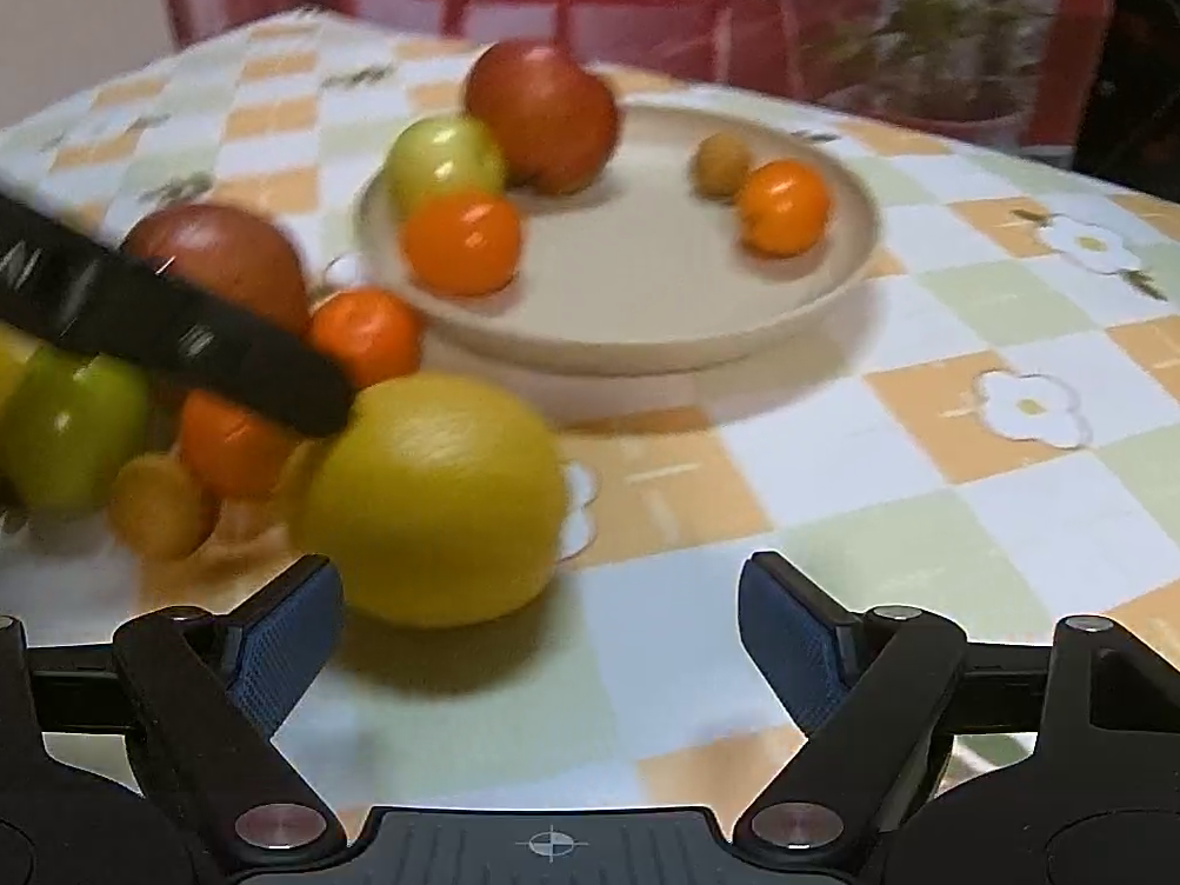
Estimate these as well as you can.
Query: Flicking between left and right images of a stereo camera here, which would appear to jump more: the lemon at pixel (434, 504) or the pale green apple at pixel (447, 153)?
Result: The lemon.
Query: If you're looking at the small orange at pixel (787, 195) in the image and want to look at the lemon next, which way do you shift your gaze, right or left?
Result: Left.
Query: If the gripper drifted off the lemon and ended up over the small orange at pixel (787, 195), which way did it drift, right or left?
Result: Right.
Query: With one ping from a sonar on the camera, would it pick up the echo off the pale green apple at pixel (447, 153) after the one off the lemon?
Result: Yes.
